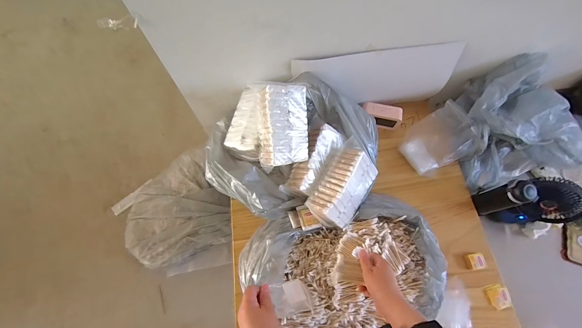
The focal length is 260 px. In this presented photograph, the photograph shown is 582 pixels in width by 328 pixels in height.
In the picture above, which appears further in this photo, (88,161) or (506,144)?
(88,161)

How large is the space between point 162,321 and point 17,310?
599mm

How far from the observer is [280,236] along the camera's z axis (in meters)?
0.69

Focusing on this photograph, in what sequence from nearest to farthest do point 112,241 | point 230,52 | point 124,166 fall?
1. point 230,52
2. point 112,241
3. point 124,166

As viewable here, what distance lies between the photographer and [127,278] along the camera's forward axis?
125.3cm

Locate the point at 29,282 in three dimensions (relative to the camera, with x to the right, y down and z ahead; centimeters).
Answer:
(-117.9, 53.5, 119.0)

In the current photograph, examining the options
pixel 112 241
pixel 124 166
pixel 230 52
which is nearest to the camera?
pixel 230 52

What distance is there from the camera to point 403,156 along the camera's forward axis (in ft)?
2.96

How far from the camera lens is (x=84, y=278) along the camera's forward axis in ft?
4.02

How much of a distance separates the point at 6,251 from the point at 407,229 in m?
1.80

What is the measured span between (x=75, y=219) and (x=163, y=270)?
54.4 cm

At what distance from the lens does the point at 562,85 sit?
3.564 ft

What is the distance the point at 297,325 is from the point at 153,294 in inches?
35.71

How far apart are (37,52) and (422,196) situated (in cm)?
239.5

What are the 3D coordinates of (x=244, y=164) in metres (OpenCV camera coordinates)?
(-0.135, 0.001, 0.766)

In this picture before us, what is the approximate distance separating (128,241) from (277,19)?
1138mm

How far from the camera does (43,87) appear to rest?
1.61m

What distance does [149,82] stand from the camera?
5.574 feet

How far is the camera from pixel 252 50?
772mm

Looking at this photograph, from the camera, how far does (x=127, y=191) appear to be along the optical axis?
1398 millimetres

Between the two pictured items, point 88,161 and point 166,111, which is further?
point 166,111

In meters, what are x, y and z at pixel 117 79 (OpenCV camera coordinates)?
(-1.085, -0.527, 1.654)
